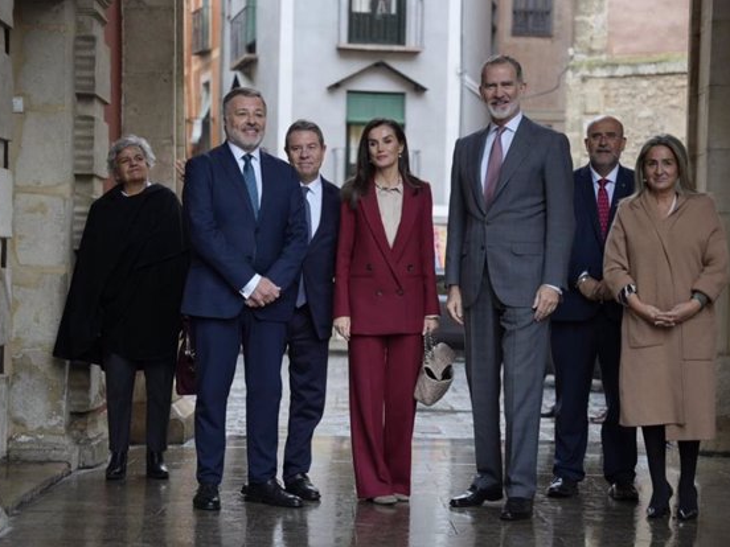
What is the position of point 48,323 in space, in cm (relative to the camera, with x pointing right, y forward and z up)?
(-179, 858, -28)

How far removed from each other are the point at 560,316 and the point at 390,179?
1.25 meters

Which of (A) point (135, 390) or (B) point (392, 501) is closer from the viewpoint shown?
(B) point (392, 501)

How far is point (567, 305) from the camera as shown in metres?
8.26

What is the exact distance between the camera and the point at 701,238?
24.6ft

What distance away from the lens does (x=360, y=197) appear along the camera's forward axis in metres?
7.84

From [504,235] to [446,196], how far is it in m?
26.3

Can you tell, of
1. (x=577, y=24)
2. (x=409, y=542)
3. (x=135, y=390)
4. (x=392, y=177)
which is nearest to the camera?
(x=409, y=542)

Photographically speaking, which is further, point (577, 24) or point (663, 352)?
point (577, 24)

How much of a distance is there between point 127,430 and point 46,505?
109cm

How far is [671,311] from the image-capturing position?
7.40 metres

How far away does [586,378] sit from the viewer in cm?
832

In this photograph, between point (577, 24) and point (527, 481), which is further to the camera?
point (577, 24)

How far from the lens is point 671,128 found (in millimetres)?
33704

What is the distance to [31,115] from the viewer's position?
864 cm

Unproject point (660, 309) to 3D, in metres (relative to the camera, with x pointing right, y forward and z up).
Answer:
(1.45, 7.46, -0.18)

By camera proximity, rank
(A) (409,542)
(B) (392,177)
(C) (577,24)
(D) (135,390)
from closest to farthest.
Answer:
(A) (409,542)
(B) (392,177)
(D) (135,390)
(C) (577,24)

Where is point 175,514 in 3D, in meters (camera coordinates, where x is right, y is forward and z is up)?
(-0.91, 7.26, -1.15)

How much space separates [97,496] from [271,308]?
4.43 feet

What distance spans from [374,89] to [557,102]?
636 centimetres

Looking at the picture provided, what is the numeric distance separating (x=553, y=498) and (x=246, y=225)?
218 cm

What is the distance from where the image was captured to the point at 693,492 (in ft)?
24.5

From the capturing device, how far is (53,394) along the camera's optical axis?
8598 millimetres
